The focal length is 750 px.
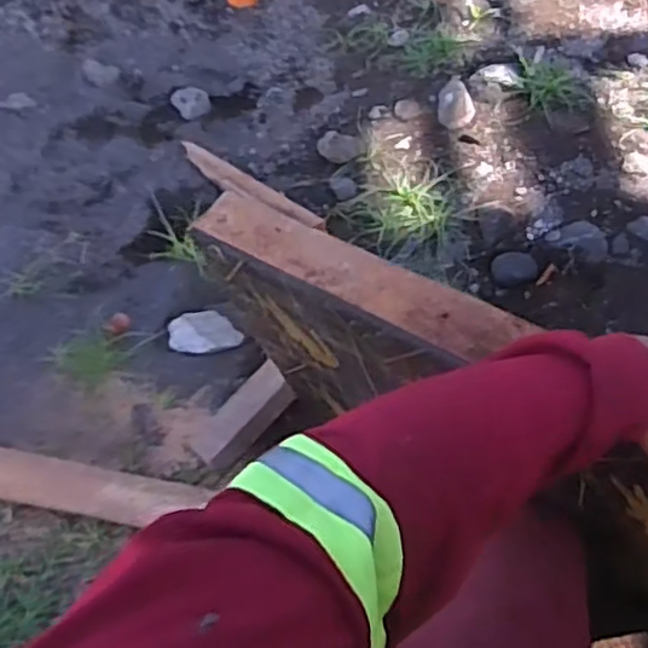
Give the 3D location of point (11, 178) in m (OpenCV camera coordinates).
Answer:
(-0.478, -0.237, 1.282)

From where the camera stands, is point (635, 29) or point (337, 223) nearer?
point (337, 223)

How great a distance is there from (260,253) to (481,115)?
0.832 m

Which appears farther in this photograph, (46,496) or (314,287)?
(46,496)

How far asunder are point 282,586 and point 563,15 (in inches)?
56.75

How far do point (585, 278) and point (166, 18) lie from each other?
0.995 meters

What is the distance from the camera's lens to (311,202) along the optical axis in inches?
49.28

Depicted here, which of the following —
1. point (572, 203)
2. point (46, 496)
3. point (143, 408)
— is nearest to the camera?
point (46, 496)

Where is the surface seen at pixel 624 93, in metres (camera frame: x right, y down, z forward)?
(0.557, -0.430, 1.282)

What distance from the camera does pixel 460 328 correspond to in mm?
540

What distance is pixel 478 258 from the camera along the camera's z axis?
3.682 feet

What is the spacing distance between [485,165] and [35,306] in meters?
0.717

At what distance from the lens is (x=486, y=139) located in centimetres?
129.0

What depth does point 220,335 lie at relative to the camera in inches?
43.37

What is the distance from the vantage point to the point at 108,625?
259 millimetres

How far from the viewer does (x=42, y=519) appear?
99.9 cm

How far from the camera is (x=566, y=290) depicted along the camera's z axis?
1.053 metres

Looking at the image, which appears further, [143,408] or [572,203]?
[572,203]

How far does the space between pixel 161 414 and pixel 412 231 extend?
1.465ft

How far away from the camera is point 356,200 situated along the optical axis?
124.7 centimetres

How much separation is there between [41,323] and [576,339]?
2.876ft

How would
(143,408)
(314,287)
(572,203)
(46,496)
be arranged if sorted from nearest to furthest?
(314,287)
(46,496)
(143,408)
(572,203)

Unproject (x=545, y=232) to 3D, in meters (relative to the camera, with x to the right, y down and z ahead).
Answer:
(0.349, -0.144, 1.128)
